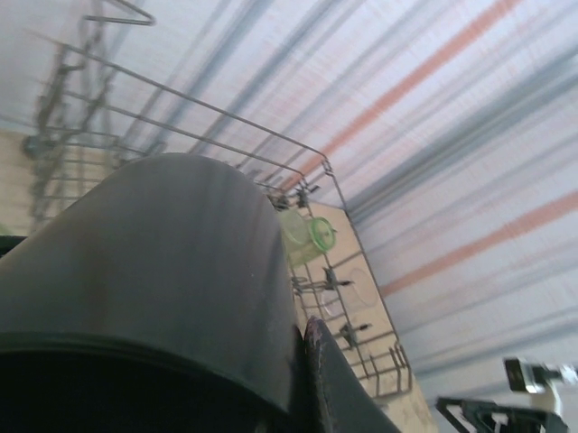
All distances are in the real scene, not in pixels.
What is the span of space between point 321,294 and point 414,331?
0.377 meters

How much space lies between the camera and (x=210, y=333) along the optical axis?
63mm

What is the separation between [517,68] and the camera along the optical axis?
0.733 metres

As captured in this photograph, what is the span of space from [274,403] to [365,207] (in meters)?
1.025

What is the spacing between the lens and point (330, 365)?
0.069m

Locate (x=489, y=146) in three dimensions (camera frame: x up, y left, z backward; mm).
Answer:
(166, -502, -857)

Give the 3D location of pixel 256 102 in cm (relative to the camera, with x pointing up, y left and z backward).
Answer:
(19.6, 5.1, -61.5)

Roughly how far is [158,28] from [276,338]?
1.619ft

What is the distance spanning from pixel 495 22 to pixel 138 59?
0.598 m

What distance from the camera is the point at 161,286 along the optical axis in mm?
67

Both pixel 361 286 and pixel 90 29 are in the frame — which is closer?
pixel 90 29

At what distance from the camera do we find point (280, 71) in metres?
0.574

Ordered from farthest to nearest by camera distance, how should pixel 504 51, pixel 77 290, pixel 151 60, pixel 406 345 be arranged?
pixel 406 345
pixel 504 51
pixel 151 60
pixel 77 290

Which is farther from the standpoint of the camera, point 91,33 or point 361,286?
point 361,286

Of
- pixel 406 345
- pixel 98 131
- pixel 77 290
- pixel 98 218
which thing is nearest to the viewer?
pixel 77 290

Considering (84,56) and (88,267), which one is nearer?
(88,267)

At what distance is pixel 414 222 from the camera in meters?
0.960

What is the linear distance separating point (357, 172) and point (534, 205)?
406mm

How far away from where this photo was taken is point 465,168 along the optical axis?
889 mm

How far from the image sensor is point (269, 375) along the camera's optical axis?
0.212 feet

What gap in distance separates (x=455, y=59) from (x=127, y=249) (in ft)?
2.464

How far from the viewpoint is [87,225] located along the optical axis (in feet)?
0.260

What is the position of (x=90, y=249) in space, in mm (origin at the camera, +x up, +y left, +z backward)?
(-7, 40, -72)
